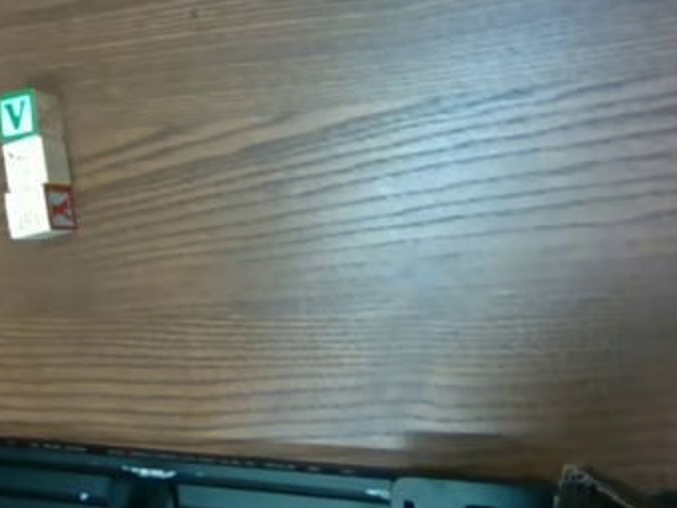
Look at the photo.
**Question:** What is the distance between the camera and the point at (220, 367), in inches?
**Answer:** The point at (220, 367) lies at roughly 15.4 inches from the camera.

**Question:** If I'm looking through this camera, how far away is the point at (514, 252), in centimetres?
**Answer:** The point at (514, 252) has a depth from the camera of 35.8 centimetres.

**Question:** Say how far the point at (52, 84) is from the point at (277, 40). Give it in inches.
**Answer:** The point at (277, 40) lies at a distance from the point at (52, 84) of about 6.2 inches.

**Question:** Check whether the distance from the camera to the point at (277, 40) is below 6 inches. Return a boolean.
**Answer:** False

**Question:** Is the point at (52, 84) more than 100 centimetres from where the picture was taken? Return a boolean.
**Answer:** False

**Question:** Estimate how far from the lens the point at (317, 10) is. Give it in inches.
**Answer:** The camera is separated from the point at (317, 10) by 14.8 inches.

